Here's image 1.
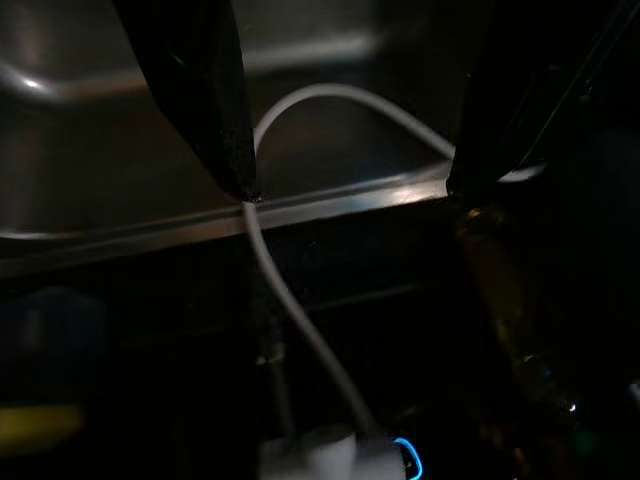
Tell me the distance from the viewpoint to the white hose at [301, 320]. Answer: 0.371 m
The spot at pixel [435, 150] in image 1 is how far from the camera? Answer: 0.417 m
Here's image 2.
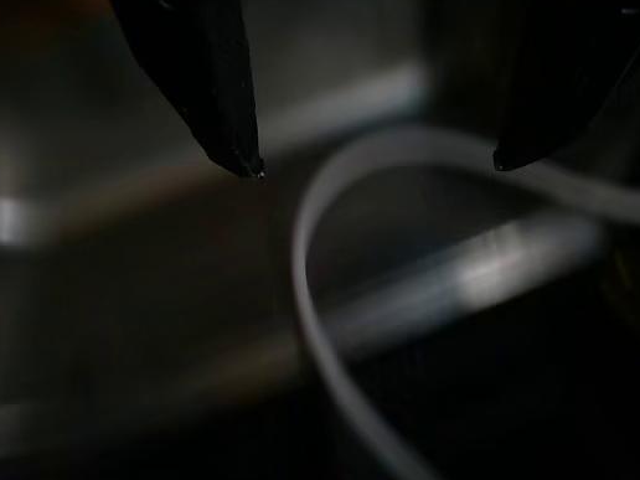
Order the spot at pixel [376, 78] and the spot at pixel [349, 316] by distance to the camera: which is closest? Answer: the spot at pixel [349, 316]
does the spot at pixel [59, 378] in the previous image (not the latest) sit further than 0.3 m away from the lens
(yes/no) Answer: yes
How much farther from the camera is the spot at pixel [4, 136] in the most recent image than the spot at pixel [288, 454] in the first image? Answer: 0.146 m
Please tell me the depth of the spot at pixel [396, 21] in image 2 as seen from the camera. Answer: 0.427 m
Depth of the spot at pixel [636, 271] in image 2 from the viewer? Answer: 0.391 m
